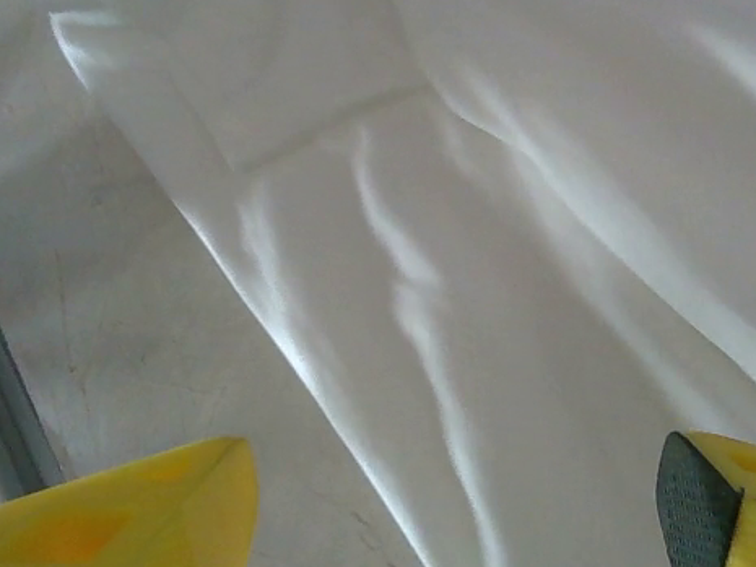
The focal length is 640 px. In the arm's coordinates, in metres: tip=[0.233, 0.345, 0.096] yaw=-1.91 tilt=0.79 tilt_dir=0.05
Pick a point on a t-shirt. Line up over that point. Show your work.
T-shirt: pixel (586, 161)
Spot straight below the gripper: (571, 435)
Gap right in the image ≈ 0.009 m
Gap up in the image ≈ 0.075 m
Image right, in the arm's axes = (cos(yaw), sin(yaw)) = (cos(-1.91), sin(-1.91)) = (-0.333, -0.943)
Image up, in the arm's axes = (-sin(yaw), cos(yaw)) = (0.943, -0.333)
Move = gap right × image right + gap up × image up = 0.009 × (-0.333, -0.943) + 0.075 × (0.943, -0.333) = (0.068, -0.033) m
New position = tip + move = (0.233, 0.345) + (0.068, -0.033) = (0.301, 0.312) m
Length of the move = √(0.068² + (-0.033)²) = 0.076 m
Lined up to begin with (within 0.02 m)? 0.076 ≥ 0.02, so no
